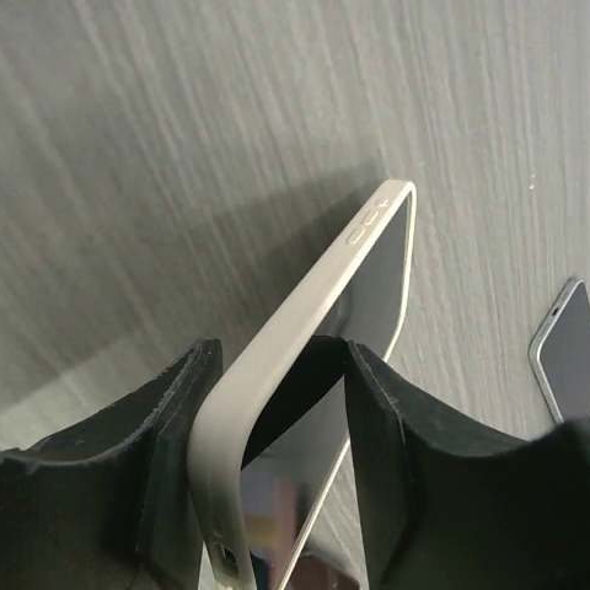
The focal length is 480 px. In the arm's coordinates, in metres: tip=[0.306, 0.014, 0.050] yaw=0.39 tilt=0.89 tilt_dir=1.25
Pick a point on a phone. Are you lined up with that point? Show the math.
Phone: pixel (566, 355)
Where the gripper would land, going straight down: (281, 356)
Error right in the image ≈ 0.299 m
Error up in the image ≈ -0.082 m
Image right, in the arm's axes = (cos(yaw), sin(yaw)) = (cos(0.39), sin(0.39)) = (0.925, 0.380)
Image up, in the arm's axes = (-sin(yaw), cos(yaw)) = (-0.380, 0.925)
Move = error right · image right + error up · image up = 0.299 · (0.925, 0.380) + (-0.082) · (-0.380, 0.925) = (0.308, 0.038) m
Target = tip + move = (0.306, 0.014) + (0.308, 0.038) = (0.614, 0.052) m
Length of the move = √(0.308² + 0.038²) = 0.310 m
Lined up (within 0.02 m)? 0.310 ≥ 0.02, so no
